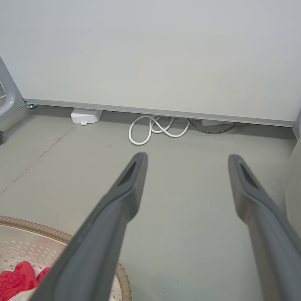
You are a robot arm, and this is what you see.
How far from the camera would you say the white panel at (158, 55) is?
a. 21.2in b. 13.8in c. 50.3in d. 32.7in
a.
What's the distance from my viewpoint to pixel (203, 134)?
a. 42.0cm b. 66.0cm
b.
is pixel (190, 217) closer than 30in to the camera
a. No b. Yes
b.
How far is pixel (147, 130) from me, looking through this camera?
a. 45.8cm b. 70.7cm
b.
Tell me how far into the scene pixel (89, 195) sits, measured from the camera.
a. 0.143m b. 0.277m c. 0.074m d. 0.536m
d.
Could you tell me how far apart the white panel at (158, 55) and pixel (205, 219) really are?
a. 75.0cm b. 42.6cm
b.
